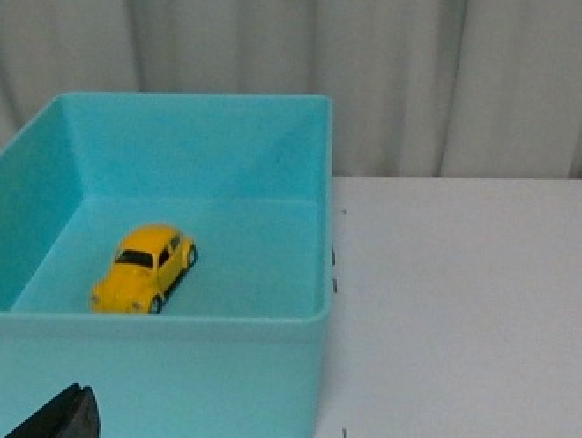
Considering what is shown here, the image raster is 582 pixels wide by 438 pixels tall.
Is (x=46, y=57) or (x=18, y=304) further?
(x=46, y=57)

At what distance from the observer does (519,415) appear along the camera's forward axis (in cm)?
44.3

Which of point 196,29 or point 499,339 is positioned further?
point 196,29

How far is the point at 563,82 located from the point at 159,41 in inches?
14.12

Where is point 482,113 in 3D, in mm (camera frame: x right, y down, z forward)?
(175, -95, 641)

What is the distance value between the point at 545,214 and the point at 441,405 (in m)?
0.296

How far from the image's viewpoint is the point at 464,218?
66.4 centimetres

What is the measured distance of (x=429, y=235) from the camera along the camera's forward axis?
0.637 meters

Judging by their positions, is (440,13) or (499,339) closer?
(499,339)

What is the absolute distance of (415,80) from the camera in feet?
2.045

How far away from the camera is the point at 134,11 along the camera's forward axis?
0.610 metres

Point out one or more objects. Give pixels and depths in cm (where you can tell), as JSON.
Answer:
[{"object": "yellow beetle toy", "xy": [147, 271], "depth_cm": 49.2}, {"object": "turquoise bin", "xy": [184, 378]}]

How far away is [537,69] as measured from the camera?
62.0cm

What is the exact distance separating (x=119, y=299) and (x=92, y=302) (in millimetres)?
47

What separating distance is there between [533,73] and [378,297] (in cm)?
25.0

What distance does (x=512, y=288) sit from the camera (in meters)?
0.568

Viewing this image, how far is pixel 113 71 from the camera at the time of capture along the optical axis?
619 mm

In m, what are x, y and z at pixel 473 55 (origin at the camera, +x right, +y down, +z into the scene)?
(0.160, -0.142, 0.616)
